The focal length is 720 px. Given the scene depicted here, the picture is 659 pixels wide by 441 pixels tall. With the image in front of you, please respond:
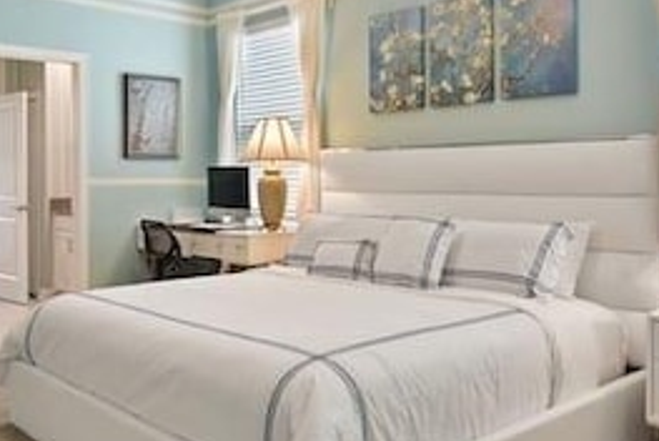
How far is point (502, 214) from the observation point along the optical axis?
149 inches

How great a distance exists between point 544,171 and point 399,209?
0.88 meters

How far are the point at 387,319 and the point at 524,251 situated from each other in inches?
37.9

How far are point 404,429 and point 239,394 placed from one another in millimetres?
488

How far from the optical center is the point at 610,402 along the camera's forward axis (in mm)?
2996

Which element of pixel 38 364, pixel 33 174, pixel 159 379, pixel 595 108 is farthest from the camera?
pixel 33 174

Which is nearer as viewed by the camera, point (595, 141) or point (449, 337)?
point (449, 337)

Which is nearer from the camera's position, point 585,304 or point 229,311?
point 229,311

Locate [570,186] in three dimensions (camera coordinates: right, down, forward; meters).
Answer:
(1.14, -0.17, 3.60)

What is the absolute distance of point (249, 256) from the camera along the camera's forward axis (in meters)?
4.73

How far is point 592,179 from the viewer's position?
3514 mm

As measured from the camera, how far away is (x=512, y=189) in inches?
149

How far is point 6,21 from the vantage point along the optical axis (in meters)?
4.57

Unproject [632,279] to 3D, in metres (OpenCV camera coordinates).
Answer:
(1.33, 0.25, 3.37)

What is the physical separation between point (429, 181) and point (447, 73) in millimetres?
641

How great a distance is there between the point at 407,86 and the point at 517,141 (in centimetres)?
80

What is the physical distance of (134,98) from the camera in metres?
5.34

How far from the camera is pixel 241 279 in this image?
3606 millimetres

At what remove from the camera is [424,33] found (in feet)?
14.1

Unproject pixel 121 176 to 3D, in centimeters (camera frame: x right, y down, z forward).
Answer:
(-162, -35, 538)

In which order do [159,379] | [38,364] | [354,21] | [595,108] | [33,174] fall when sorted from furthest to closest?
[33,174] > [354,21] > [595,108] > [38,364] > [159,379]

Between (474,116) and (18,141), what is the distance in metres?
4.45

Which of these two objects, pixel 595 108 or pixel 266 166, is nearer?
pixel 595 108
